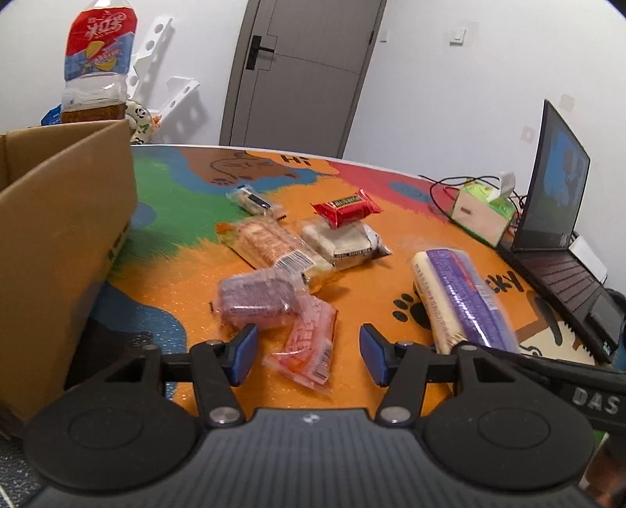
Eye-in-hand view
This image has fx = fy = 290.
Q1. Find the open laptop. Give the pixel, then the depth in millimetres.
A1. (556, 219), 397mm

Q2. What distance is there between point (212, 203) and the small dark packet at (252, 200)? I need it in millimetres.
A2. Around 52mm

Q3. Work out how far point (389, 72) is from the white pack at (344, 242). I need it in millimetres.
A3. Around 1687mm

Q4. Let me know the depth of point (114, 56). I need it in millimetres.
A4. Around 249mm

